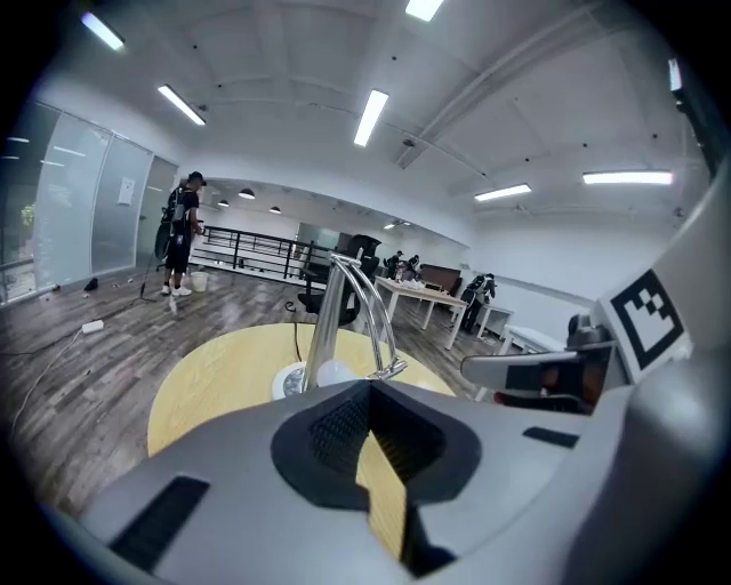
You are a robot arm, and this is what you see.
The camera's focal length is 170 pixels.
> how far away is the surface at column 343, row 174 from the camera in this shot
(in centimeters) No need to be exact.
Estimated at 329 cm.
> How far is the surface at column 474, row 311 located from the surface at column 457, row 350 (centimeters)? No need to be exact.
Roughly 134 cm in a straight line.
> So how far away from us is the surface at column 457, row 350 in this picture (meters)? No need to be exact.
2.40 m.
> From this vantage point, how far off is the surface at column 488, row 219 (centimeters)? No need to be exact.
The camera is 398 cm from the surface at column 488, row 219.
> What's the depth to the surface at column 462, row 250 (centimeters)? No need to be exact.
Roughly 479 cm from the viewpoint.
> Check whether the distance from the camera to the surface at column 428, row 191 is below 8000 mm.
yes
